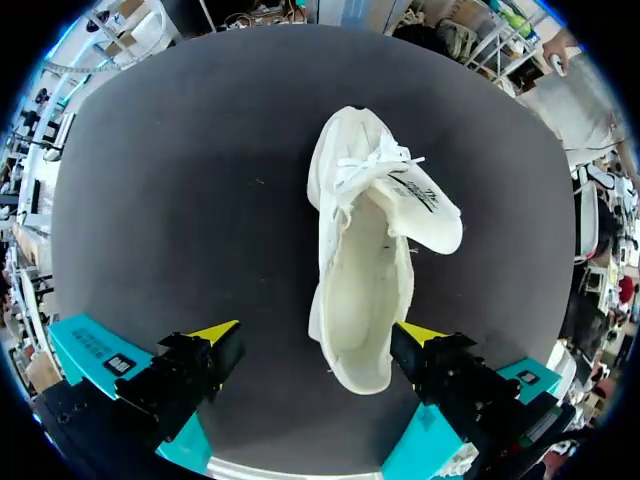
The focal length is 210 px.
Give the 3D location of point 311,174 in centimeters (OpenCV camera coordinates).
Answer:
(-0.7, -7.8, 22.6)

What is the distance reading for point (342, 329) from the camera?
17.9 centimetres

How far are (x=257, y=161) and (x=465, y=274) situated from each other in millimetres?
330

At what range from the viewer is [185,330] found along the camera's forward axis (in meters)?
0.252

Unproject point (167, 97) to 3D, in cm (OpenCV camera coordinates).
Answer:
(-26.7, -26.2, 23.2)

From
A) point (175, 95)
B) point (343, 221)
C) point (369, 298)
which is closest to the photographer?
point (343, 221)

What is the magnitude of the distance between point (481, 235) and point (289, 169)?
29.7cm

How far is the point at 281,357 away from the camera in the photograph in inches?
10.10

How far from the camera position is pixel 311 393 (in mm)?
260

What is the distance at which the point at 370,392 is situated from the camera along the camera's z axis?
13.8 cm

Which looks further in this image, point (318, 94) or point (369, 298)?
point (318, 94)

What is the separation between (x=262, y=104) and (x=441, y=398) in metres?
0.336

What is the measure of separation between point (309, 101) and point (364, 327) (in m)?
0.286

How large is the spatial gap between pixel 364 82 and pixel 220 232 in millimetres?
298

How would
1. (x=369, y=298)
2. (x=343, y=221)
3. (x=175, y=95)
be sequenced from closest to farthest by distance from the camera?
(x=343, y=221) < (x=369, y=298) < (x=175, y=95)

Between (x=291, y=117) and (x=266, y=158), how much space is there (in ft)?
0.221

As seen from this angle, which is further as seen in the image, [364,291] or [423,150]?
[423,150]

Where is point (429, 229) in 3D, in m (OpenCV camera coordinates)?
(0.062, -0.009, 0.107)

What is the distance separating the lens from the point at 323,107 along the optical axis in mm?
243

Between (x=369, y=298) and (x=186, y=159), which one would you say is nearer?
(x=369, y=298)

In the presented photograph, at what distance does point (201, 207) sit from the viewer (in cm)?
24.5

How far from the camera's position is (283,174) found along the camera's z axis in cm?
24.6

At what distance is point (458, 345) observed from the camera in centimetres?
6.4
